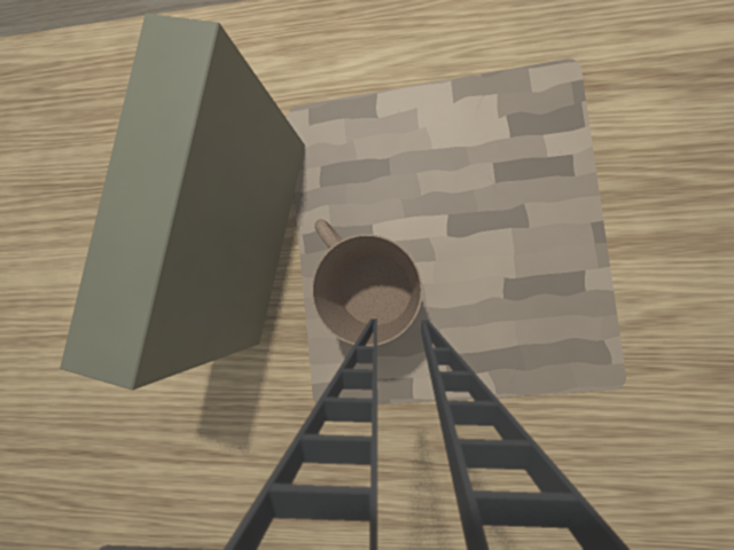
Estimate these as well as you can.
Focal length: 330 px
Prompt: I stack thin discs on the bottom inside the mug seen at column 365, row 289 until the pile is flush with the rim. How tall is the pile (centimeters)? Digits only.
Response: 7.2

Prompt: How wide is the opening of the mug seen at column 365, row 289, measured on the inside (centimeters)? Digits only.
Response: 7.6

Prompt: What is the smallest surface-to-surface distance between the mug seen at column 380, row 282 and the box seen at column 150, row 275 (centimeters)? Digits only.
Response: 4.2

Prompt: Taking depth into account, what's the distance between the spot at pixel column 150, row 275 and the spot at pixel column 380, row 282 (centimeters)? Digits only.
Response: 18.1

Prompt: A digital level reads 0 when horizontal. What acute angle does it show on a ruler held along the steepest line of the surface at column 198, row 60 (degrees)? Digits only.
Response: 0

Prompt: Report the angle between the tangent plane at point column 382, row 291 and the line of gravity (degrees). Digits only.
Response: 90

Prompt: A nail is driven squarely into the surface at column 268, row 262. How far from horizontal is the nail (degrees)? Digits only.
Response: 0

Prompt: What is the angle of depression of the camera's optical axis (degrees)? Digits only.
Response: 83

